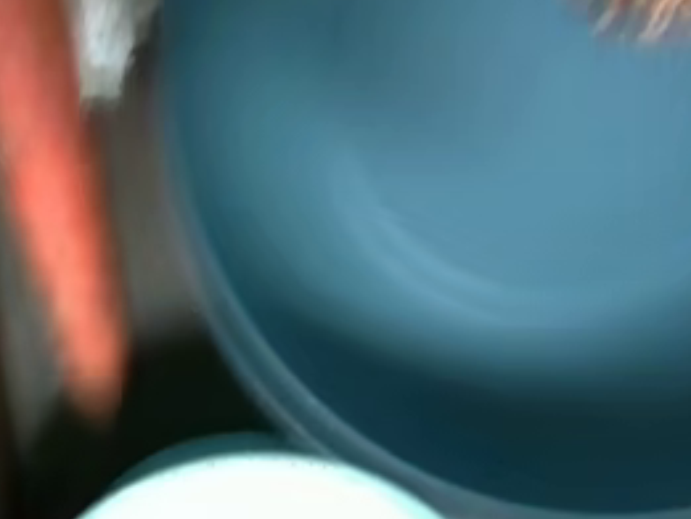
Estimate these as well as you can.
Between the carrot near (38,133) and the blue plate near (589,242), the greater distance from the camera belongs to the blue plate.
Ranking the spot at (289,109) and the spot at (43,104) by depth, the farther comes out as the spot at (289,109).
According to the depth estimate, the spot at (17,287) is 0.211 meters from the camera.
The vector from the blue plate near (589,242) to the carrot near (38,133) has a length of 0.145 meters.
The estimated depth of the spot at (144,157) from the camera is 0.215 meters.
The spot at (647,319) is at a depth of 0.249 meters.
